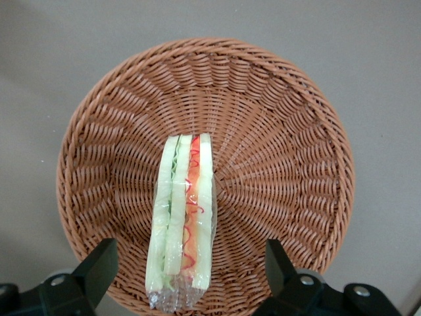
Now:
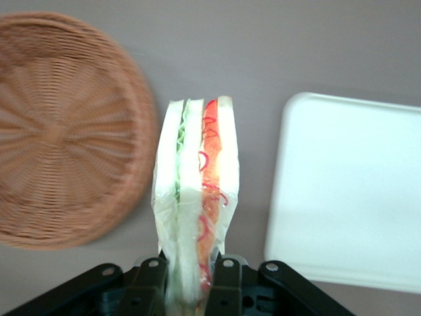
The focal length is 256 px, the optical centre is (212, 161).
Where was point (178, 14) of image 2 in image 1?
[393, 106]
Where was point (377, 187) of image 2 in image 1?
out of view
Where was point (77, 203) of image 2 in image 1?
hidden
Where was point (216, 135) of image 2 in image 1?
moved
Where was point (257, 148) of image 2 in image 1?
[401, 281]
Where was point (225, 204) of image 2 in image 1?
moved
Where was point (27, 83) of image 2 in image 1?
[198, 111]
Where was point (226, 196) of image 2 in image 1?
moved
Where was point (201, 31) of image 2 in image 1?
[408, 136]
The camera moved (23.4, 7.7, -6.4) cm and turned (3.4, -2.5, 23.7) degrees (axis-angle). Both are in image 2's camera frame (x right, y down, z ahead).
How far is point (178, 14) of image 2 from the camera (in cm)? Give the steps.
Match in image 1: (393, 106)
Lens distortion: small
With the camera's turn undone = (393, 106) rotated by (-3.4, 2.5, -23.7) degrees = (371, 49)
Parallax in x = 371 - 178 = 193 px
Pixels from centre = 371 - 212 = 159 px
Depth = (focal length * move right - pixels from centre * move ahead) / parallax = (256 * 23.4 - 159 * (-6.4)) / 193 = (5990.4 - (-1017.6)) / 193 = 7008 / 193 = 36.3 cm
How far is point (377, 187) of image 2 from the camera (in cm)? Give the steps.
Match in image 1: out of view, so can't triangulate
Depth by eye: about 37.0 cm
